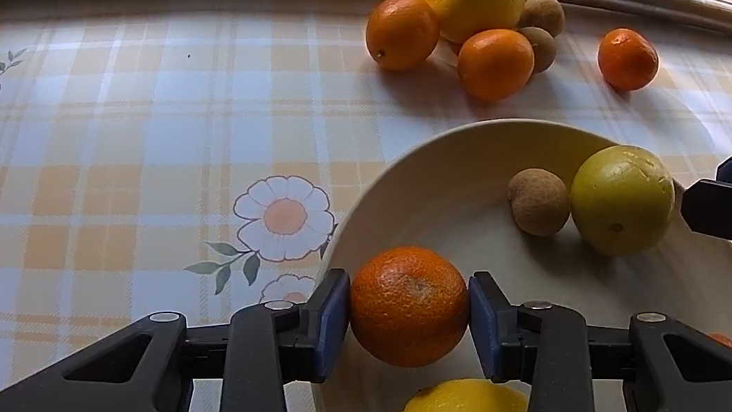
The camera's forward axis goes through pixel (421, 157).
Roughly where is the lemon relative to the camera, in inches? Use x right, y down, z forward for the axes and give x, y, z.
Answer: (0.6, 2.6, 5.1)
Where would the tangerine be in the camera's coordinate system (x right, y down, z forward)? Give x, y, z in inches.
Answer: (0.0, 1.5, 5.3)
